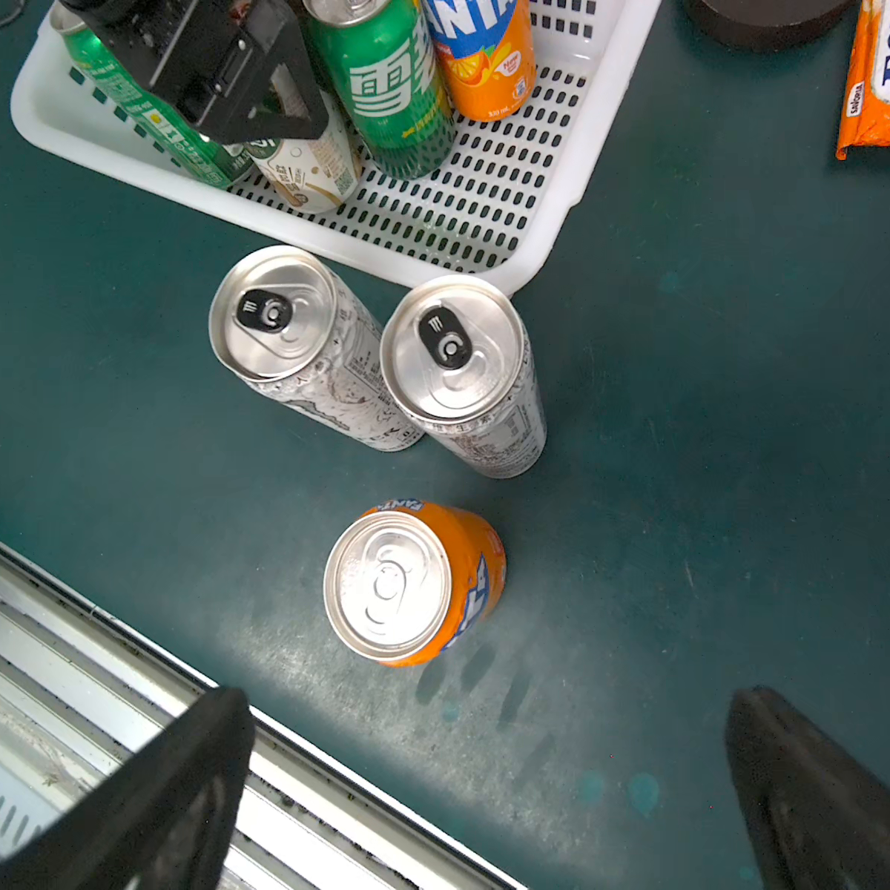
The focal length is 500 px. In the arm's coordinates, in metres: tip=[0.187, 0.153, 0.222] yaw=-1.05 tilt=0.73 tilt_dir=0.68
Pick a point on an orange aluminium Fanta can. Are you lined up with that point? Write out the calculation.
Orange aluminium Fanta can: at (417, 558)
Spot straight below the gripper: (533, 623)
Error right in the picture ~ -0.040 m
Error up in the picture ~ 0.032 m
Picture right, in the arm's axes = (cos(yaw), sin(yaw)) = (cos(-1.05), sin(-1.05)) = (0.498, -0.867)
Picture up, in the arm's axes = (-sin(yaw), cos(yaw)) = (0.867, 0.498)
Move = error right * picture right + error up * picture up = -0.040 * (0.498, -0.867) + 0.032 * (0.867, 0.498) = (0.008, 0.051) m
Target = tip + move = (0.187, 0.153) + (0.008, 0.051) = (0.195, 0.204) m
Distance to move = sqrt(0.008**2 + 0.051**2) = 0.052 m
Lined up (within 0.02 m)? 0.052 >= 0.02, so no
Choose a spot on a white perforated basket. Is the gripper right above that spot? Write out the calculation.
White perforated basket: at (476, 220)
Spot straight below the gripper: (533, 623)
Error right in the picture ~ -0.034 m
Error up in the picture ~ 0.257 m
Picture right, in the arm's axes = (cos(yaw), sin(yaw)) = (cos(-1.05), sin(-1.05)) = (0.498, -0.867)
Picture up, in the arm's axes = (-sin(yaw), cos(yaw)) = (0.867, 0.498)
Move = error right * picture right + error up * picture up = -0.034 * (0.498, -0.867) + 0.257 * (0.867, 0.498) = (0.206, 0.157) m
Target = tip + move = (0.187, 0.153) + (0.206, 0.157) = (0.393, 0.310) m
Distance to move = sqrt(0.206**2 + 0.157**2) = 0.259 m
Lined up (within 0.02 m)? 0.259 >= 0.02, so no
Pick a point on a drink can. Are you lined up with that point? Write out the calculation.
Drink can: at (294, 331)
Spot straight below the gripper: (533, 623)
Error right in the picture ~ -0.085 m
Error up in the picture ~ 0.112 m
Picture right, in the arm's axes = (cos(yaw), sin(yaw)) = (cos(-1.05), sin(-1.05)) = (0.498, -0.867)
Picture up, in the arm's axes = (-sin(yaw), cos(yaw)) = (0.867, 0.498)
Move = error right * picture right + error up * picture up = -0.085 * (0.498, -0.867) + 0.112 * (0.867, 0.498) = (0.055, 0.129) m
Target = tip + move = (0.187, 0.153) + (0.055, 0.129) = (0.242, 0.282) m
Distance to move = sqrt(0.055**2 + 0.129**2) = 0.140 m
Lined up (within 0.02 m)? 0.140 >= 0.02, so no
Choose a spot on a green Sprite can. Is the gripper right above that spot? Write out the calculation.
Green Sprite can: at (368, 35)
Spot straight below the gripper: (533, 623)
Error right in the picture ~ -0.076 m
Error up in the picture ~ 0.284 m
Picture right, in the arm's axes = (cos(yaw), sin(yaw)) = (cos(-1.05), sin(-1.05)) = (0.498, -0.867)
Picture up, in the arm's axes = (-sin(yaw), cos(yaw)) = (0.867, 0.498)
Move = error right * picture right + error up * picture up = -0.076 * (0.498, -0.867) + 0.284 * (0.867, 0.498) = (0.208, 0.207) m
Target = tip + move = (0.187, 0.153) + (0.208, 0.207) = (0.395, 0.360) m
Distance to move = sqrt(0.208**2 + 0.207**2) = 0.293 m
Lined up (within 0.02 m)? 0.293 >= 0.02, so no
